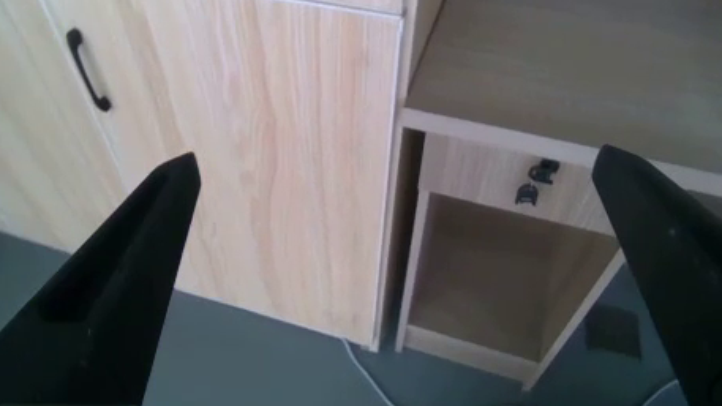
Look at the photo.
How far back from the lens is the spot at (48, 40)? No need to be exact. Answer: 26 inches
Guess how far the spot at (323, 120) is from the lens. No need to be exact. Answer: 25 inches
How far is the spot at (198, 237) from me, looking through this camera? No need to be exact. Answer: 37 inches
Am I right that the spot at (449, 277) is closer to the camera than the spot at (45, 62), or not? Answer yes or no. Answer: no
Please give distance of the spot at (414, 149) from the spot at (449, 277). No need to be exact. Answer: 19 inches
